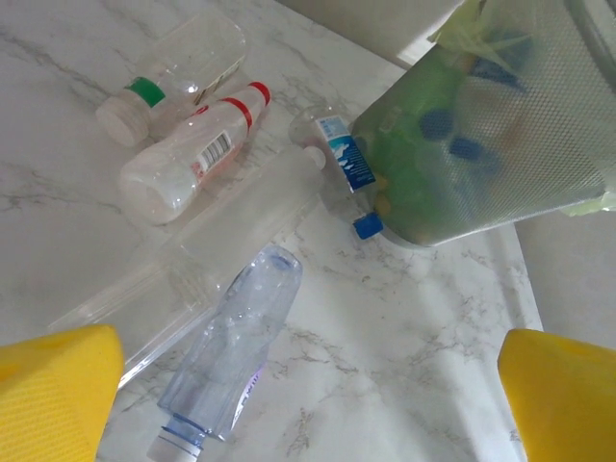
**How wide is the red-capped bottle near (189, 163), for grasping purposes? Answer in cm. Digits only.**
5.0

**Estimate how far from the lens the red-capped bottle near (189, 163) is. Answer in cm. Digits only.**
29.8

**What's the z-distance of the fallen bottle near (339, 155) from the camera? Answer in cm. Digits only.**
42.2

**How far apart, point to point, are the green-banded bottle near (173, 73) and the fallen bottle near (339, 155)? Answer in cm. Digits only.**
18.7

